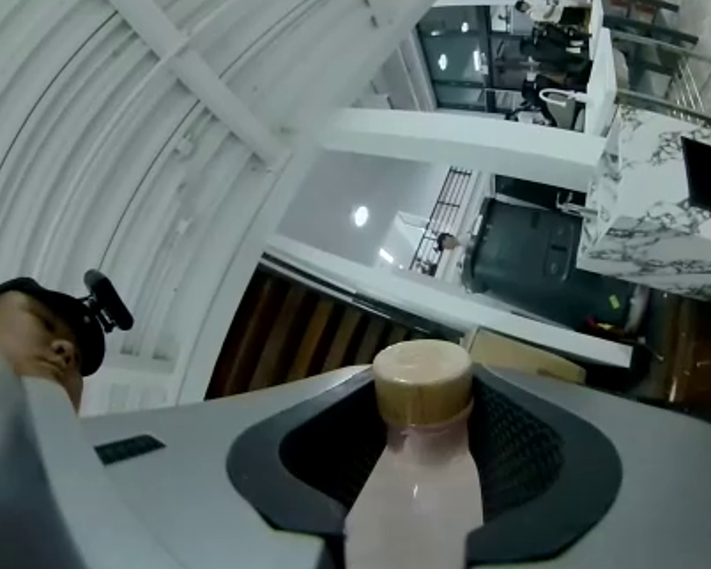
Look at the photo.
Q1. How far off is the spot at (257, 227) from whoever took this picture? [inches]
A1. 72.7 inches

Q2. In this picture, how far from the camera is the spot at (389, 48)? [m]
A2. 2.083 metres

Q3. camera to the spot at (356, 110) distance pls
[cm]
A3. 165.7 centimetres

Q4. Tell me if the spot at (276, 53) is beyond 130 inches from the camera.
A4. no

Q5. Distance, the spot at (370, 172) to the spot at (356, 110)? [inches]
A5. 136.5 inches

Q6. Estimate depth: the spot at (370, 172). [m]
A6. 4.974 metres

